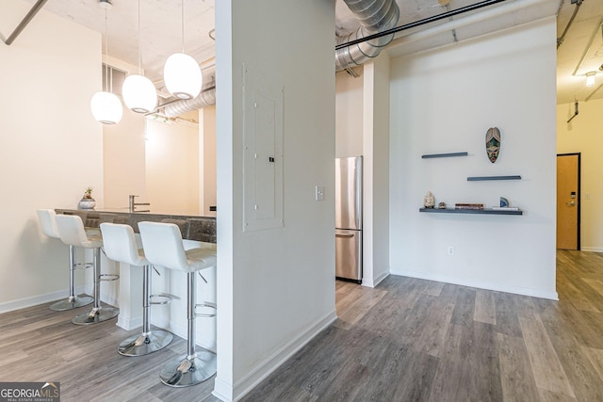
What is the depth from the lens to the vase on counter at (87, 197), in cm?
329.1
